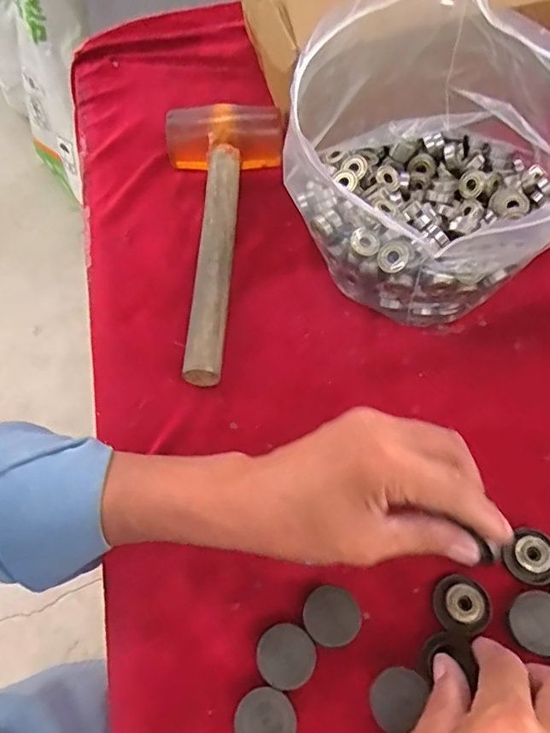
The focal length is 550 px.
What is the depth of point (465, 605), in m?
0.323
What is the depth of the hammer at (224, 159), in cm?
46.8
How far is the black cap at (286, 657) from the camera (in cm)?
31.8
